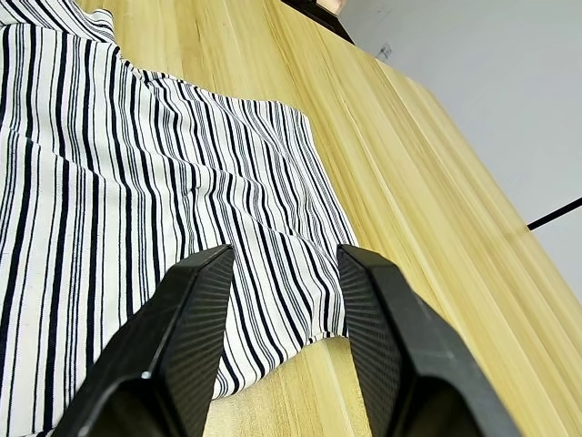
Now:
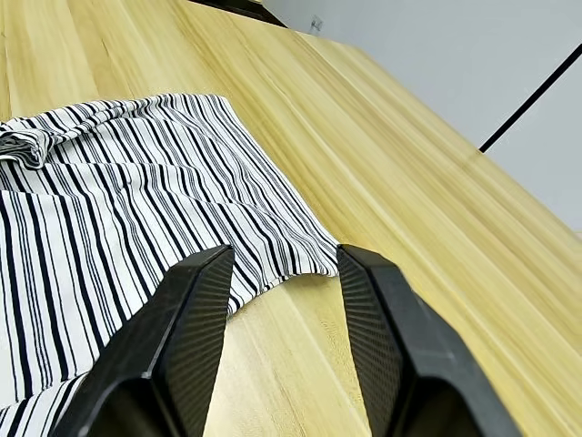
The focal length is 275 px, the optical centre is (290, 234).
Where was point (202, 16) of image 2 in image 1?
[292, 21]
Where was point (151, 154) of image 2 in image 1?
[223, 159]
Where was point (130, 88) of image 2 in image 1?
[214, 81]
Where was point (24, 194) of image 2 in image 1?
[91, 174]
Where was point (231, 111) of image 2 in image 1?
[309, 131]
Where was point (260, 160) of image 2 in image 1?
[325, 191]
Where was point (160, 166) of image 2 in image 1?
[230, 175]
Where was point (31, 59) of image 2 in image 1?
[125, 23]
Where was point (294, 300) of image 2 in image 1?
[333, 363]
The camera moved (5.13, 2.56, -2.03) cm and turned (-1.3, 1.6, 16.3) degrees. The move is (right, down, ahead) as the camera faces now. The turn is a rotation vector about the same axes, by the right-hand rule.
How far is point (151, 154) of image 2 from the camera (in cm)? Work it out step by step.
Same point in image 1: (223, 159)
Lens distortion: small
Corrected for the turn = (223, 159) rotated by (1.3, -1.6, -16.3) degrees = (195, 175)
Disparity in x = 195 - 151 = 44 px
Pixels from centre = 195 - 290 = -95 px
Depth = (focal length * move right - pixels from centre * move ahead) / disparity = (275 * 5.13 - (-95) * (-2.03)) / 44 = (1410.75 - 192.85) / 44 = 1217.9 / 44 = 27.7 cm
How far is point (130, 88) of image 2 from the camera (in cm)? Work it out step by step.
Same point in image 1: (214, 81)
Lens distortion: small
Corrected for the turn = (214, 81) rotated by (1.3, -1.6, -16.3) degrees = (163, 101)
Disparity in x = 163 - 130 = 33 px
Pixels from centre = 163 - 290 = -127 px
Depth = (focal length * move right - pixels from centre * move ahead) / disparity = (275 * 5.13 - (-127) * (-2.03)) / 33 = (1410.75 - 257.81) / 33 = 1152.94 / 33 = 34.9 cm
